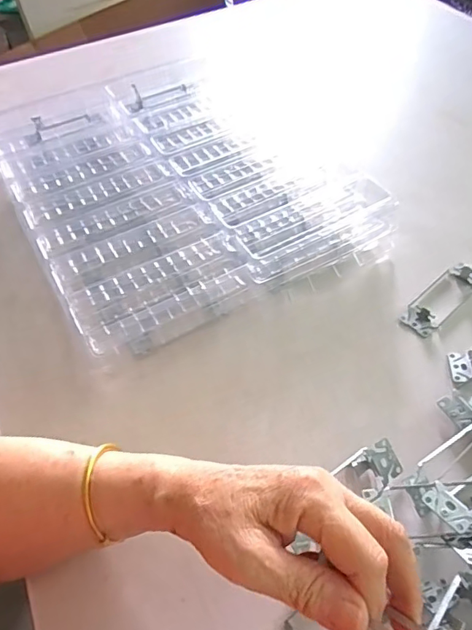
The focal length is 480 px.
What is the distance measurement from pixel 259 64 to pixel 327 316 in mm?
708

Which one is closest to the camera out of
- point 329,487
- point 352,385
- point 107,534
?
point 329,487

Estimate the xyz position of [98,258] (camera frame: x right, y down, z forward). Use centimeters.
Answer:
(-13.8, -5.7, 49.6)

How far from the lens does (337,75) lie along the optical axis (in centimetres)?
92.9

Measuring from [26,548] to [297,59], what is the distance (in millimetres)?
950

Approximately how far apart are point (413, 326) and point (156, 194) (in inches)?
12.44

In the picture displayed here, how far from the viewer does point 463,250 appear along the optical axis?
20.12 inches

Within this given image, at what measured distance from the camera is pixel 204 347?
0.461 metres

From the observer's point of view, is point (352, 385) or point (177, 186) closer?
point (352, 385)

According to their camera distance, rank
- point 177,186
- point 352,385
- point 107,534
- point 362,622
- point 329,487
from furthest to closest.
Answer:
point 177,186, point 352,385, point 107,534, point 329,487, point 362,622

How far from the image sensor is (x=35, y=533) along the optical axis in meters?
0.317

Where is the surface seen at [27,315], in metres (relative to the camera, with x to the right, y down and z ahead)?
(-0.224, 0.001, 0.530)

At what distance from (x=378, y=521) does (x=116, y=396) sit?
26.5 cm

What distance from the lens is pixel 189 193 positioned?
0.544 m

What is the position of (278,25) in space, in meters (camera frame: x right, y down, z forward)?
(0.083, -0.557, 0.956)

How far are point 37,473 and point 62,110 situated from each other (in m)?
0.501

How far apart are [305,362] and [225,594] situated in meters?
0.203

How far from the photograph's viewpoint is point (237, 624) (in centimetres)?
31.8

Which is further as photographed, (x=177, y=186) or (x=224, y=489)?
(x=177, y=186)

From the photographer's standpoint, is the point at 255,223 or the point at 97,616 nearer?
the point at 97,616

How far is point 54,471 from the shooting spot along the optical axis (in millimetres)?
320

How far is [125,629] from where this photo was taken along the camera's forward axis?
0.322m

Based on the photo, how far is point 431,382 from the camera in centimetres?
41.5
